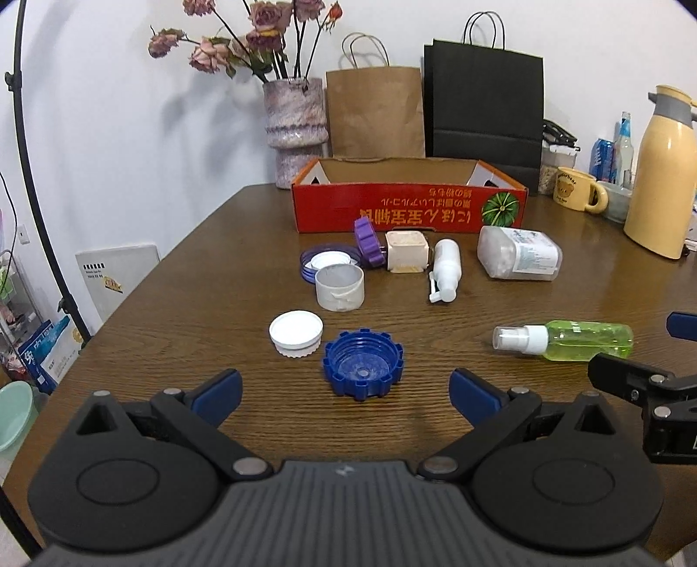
**In this picture, how far from the camera is point (466, 172)? Round it.**
60 centimeters

**Which is closer to the camera if you compare point (316, 151) and point (478, 458)?**
point (478, 458)

**distance point (478, 458) and point (135, 325)
Round it.**
34 centimeters

**What's nearer the camera in this picture, point (81, 306) or point (135, 325)?**
point (135, 325)

**For this image, is point (387, 198) less than 20 centimeters away from the camera? (yes/no)**
no

